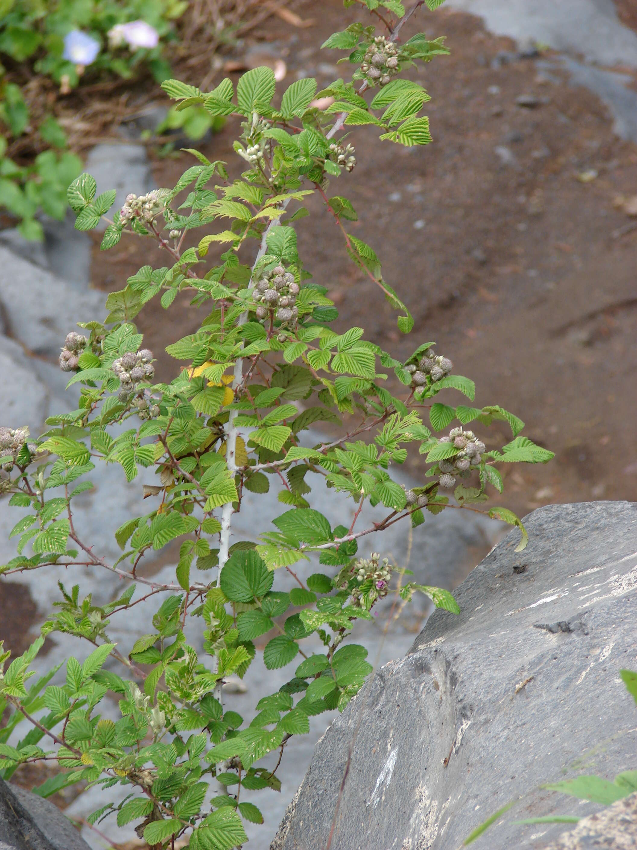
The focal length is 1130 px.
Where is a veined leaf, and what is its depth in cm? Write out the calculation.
Pixel: (305, 526)
Edges: (274, 519), (331, 532)
Size in pixels = √((331 - 274)² + (532 - 519)²) = 58 px
True size ≈ 4.9 cm
Distance from the camera = focal length × true size / size in pixels = 1130 × 4.9 / 58 = 95.5 cm
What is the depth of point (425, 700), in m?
0.890
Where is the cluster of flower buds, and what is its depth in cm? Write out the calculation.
Pixel: (461, 458)
Edges: (445, 489), (472, 431)
Size in pixels = √((472 - 445)² + (489 - 431)²) = 64 px
True size ≈ 5.1 cm
Distance from the camera = focal length × true size / size in pixels = 1130 × 5.1 / 64 = 90.0 cm
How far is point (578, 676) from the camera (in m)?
0.809
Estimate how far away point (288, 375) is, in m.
1.043
